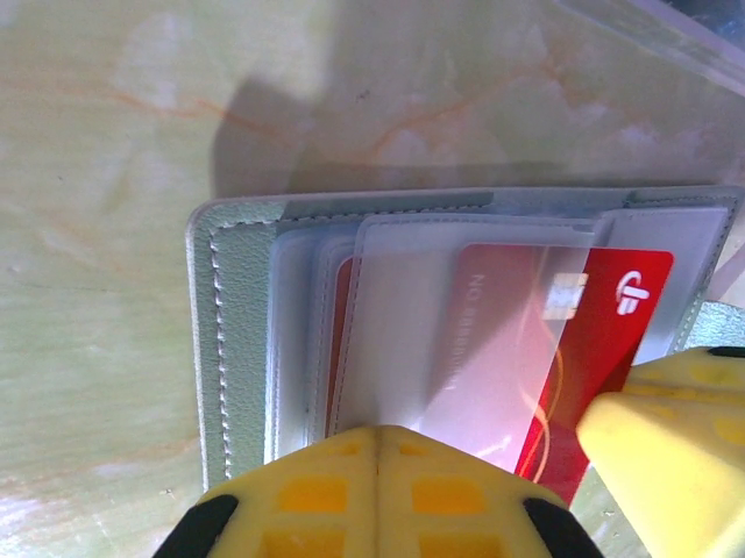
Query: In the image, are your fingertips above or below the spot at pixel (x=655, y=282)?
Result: Below.
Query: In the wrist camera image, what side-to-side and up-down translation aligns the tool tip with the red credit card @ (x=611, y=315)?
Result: Right 2 in / up 1 in.
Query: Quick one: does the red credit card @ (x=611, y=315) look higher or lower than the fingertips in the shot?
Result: Higher.
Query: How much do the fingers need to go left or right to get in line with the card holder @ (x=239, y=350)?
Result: Left 1 in.
